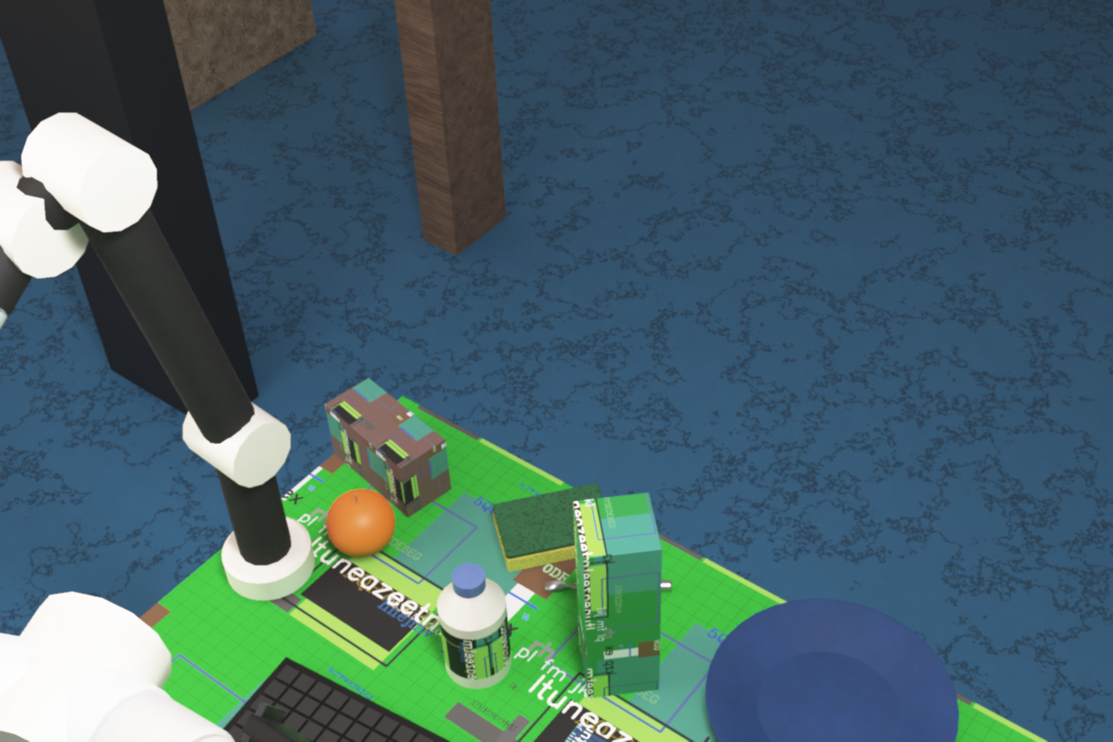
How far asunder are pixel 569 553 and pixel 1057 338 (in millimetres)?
1641

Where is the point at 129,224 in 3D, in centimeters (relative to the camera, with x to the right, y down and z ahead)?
(-32.0, -11.0, 108.3)

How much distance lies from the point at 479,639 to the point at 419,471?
241 millimetres

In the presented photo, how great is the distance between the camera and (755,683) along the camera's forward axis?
1.335 meters

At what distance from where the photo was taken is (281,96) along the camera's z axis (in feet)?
11.510

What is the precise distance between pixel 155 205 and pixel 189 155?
99 millimetres

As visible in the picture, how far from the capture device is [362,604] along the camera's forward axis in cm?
142.7

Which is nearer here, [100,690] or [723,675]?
[100,690]

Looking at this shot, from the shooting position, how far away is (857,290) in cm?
289.2

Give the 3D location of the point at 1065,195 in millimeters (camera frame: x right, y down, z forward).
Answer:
(1096, -379, 3103)

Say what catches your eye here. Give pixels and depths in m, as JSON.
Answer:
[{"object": "sponge", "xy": [539, 526], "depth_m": 1.458}, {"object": "box", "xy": [389, 447], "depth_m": 1.479}]

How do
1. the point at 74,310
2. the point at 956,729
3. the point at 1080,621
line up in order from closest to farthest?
the point at 956,729
the point at 1080,621
the point at 74,310

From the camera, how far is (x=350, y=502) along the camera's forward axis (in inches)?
56.75

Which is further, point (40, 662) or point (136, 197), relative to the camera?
point (136, 197)

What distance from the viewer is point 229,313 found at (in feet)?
8.401

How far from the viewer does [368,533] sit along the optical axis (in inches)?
56.36

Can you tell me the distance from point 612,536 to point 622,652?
138mm

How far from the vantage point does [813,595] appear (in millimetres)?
2332
